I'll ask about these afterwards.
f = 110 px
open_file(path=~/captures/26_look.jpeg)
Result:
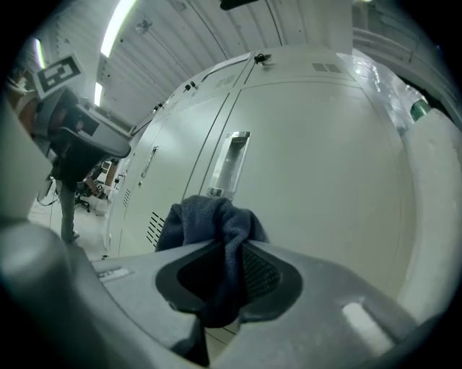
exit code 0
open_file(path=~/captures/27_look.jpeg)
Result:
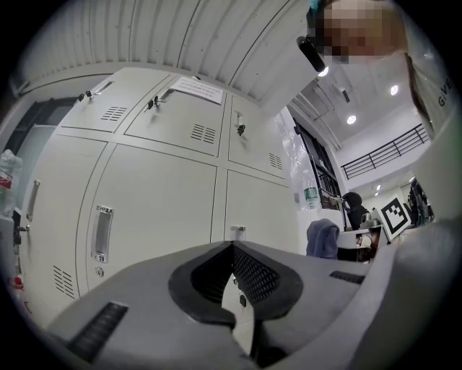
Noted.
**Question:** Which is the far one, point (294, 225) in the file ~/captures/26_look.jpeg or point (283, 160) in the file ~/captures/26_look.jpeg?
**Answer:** Point (283, 160) in the file ~/captures/26_look.jpeg

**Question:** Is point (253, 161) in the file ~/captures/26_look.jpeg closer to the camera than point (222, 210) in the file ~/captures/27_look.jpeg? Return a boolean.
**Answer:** True

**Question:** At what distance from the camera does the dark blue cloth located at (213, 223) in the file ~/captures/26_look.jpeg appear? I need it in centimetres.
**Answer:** About 10.9 centimetres

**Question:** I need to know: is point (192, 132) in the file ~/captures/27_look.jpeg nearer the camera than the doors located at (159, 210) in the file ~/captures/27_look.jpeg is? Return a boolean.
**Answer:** False

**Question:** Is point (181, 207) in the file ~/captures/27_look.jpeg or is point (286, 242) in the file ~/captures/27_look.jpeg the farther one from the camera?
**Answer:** Point (286, 242) in the file ~/captures/27_look.jpeg

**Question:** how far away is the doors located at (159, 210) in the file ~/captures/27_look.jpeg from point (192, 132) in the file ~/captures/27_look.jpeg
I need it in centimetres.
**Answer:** About 22.8 centimetres

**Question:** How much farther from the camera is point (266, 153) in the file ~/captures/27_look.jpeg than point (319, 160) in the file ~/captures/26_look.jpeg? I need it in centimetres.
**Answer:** 30.9 centimetres

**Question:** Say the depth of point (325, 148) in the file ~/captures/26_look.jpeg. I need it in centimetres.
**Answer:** About 10.0 centimetres

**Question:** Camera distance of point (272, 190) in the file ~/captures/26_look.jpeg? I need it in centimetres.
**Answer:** About 11.4 centimetres

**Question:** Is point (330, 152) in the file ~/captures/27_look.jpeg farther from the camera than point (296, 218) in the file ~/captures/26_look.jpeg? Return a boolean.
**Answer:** True

